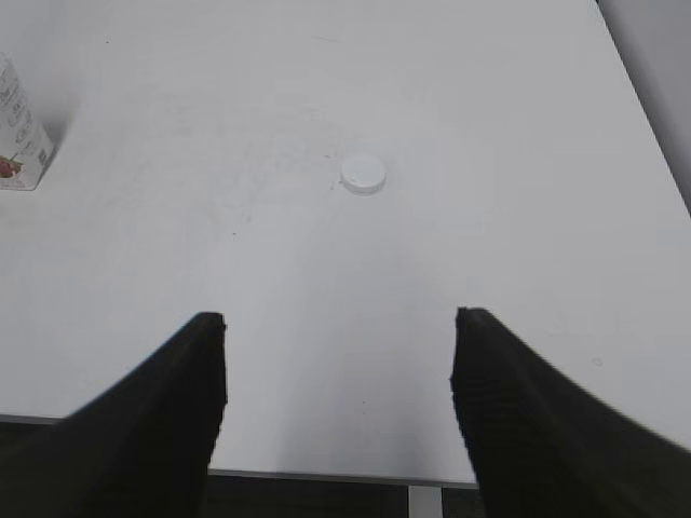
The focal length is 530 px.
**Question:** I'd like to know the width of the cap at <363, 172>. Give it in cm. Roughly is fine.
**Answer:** About 4 cm.

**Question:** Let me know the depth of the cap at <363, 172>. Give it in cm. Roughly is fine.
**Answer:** About 47 cm.

